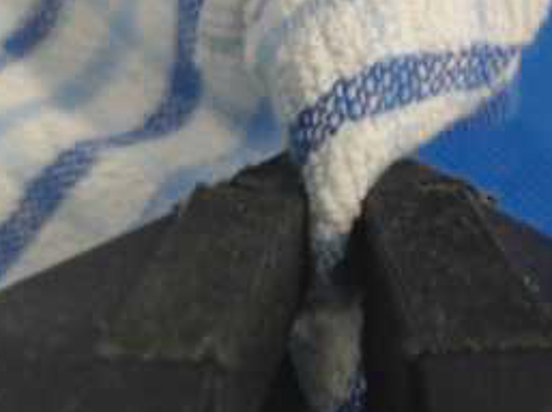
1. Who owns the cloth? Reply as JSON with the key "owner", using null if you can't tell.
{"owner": null}
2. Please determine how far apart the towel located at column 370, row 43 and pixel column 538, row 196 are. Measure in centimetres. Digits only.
8.8
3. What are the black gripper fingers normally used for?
They are used for grasping and holding objects.
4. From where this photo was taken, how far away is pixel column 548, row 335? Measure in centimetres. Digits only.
9.6
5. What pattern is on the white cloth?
Blue stripes
